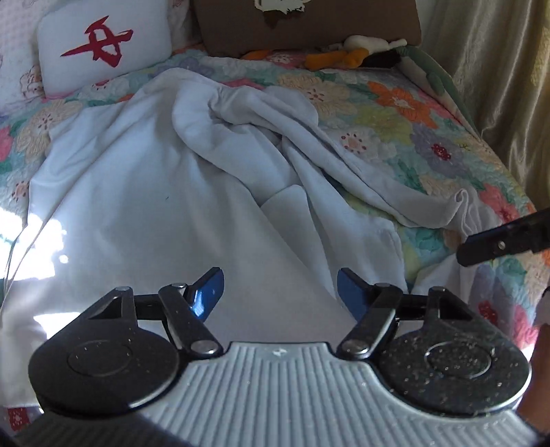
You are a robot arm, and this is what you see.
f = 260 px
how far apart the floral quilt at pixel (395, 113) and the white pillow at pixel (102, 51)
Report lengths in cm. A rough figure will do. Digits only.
65

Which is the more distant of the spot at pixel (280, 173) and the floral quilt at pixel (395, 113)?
floral quilt at pixel (395, 113)

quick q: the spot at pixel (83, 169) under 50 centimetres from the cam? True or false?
true

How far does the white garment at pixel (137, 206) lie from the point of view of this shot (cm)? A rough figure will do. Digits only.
27

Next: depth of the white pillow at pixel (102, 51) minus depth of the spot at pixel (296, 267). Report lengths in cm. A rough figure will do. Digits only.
13

